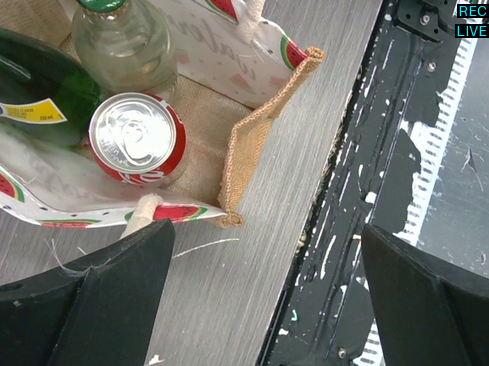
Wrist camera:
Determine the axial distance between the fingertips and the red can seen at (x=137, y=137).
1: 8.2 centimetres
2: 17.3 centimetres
1: 8.2 centimetres
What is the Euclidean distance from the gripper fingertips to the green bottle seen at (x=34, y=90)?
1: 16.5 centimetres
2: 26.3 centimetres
1: 16.5 centimetres
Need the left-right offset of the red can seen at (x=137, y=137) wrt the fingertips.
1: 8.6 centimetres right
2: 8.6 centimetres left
2: 8.6 centimetres left
